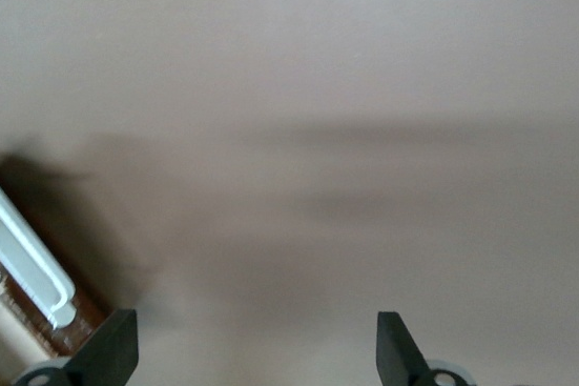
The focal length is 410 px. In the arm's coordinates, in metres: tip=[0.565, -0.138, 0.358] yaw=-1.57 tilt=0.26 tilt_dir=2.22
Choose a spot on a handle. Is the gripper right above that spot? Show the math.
Handle: at (14, 249)
Spot straight below the gripper: (332, 118)
Error right in the image ≈ -0.336 m
Error up in the image ≈ -0.125 m
Image right, in the arm's axes = (cos(yaw), sin(yaw)) = (cos(-1.57), sin(-1.57)) = (0.001, -1.000)
Image up, in the arm's axes = (-sin(yaw), cos(yaw)) = (1.000, 0.001)
Move = error right × image right + error up × image up = -0.336 × (0.001, -1.000) + (-0.125) × (1.000, 0.001) = (-0.125, 0.336) m
Target = tip + move = (0.565, -0.138) + (-0.125, 0.336) = (0.440, 0.198) m
Length of the move = √((-0.125)² + 0.336²) = 0.358 m
Lined up (within 0.02 m)? 0.358 ≥ 0.02, so no
